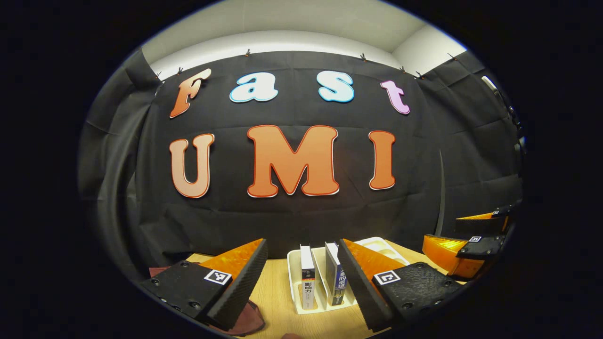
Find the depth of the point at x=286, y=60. 23.7 inches
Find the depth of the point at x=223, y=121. 22.9 inches
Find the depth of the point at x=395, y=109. 26.4 inches
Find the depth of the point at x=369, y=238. 18.7 inches
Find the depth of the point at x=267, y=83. 23.4 inches
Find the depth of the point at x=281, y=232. 24.0 inches
